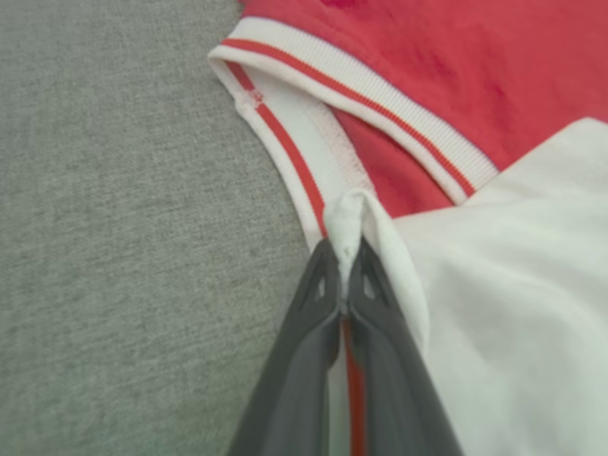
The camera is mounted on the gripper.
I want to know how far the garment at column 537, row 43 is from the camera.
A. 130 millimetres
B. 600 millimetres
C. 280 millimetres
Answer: A
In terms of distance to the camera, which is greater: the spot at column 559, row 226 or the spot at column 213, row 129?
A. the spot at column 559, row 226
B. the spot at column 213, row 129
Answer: B
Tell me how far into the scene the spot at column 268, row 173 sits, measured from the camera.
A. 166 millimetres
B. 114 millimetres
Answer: B
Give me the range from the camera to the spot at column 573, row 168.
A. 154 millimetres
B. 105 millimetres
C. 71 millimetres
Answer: B
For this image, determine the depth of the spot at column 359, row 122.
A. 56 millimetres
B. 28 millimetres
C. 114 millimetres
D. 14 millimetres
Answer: C
